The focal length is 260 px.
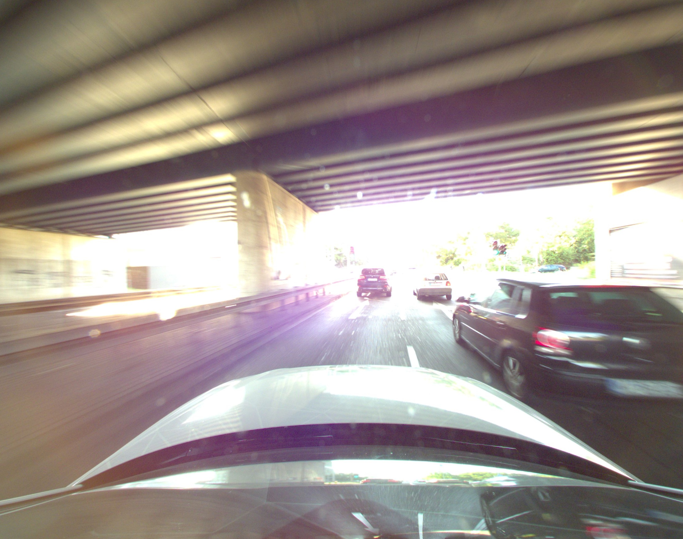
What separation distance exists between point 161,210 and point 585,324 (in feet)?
61.2

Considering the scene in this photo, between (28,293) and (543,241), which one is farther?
(543,241)

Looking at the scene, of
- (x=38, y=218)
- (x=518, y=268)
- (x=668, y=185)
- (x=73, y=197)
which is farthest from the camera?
(x=518, y=268)

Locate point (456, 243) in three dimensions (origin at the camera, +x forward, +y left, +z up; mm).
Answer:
(77777, -33533, 7333)

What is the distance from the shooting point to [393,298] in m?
13.3

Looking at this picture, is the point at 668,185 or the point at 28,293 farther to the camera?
the point at 28,293

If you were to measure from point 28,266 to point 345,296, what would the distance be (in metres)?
21.4

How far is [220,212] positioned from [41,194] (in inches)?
363

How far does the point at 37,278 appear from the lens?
17457 millimetres

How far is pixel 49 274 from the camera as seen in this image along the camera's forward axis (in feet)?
59.4

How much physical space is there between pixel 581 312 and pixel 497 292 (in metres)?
1.37

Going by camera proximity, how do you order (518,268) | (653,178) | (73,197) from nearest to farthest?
(653,178) → (73,197) → (518,268)

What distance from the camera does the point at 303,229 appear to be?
1286 cm

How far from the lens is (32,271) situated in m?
17.2

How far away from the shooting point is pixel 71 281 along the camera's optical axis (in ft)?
63.4

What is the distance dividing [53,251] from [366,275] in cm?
2267

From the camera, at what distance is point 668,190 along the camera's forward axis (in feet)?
32.3

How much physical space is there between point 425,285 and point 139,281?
2910 cm

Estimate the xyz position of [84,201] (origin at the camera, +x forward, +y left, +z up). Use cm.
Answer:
(1239, 1269, 320)

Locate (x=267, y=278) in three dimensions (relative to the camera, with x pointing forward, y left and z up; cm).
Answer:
(892, 276, -35)

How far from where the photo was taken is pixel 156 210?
15.2 m

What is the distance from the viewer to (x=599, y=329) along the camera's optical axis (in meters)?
2.24
